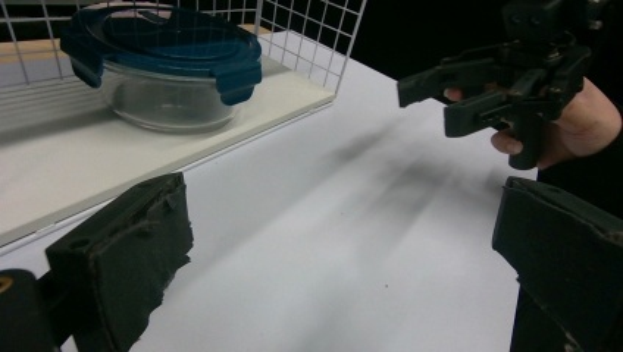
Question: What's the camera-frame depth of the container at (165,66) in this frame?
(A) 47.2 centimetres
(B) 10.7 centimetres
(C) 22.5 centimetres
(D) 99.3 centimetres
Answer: (C)

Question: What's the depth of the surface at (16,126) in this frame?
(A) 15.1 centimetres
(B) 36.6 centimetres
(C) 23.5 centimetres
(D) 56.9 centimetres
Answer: (C)

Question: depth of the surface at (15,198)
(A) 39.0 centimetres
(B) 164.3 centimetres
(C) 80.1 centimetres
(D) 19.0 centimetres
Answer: (D)

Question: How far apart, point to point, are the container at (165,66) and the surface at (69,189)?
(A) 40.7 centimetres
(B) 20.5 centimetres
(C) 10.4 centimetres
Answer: (C)

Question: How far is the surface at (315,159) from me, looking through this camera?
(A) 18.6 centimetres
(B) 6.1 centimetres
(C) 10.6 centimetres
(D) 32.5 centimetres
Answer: (D)

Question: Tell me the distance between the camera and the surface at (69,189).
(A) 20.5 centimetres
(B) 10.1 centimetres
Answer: (A)

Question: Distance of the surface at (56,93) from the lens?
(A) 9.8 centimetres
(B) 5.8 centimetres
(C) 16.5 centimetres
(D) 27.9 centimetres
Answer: (D)

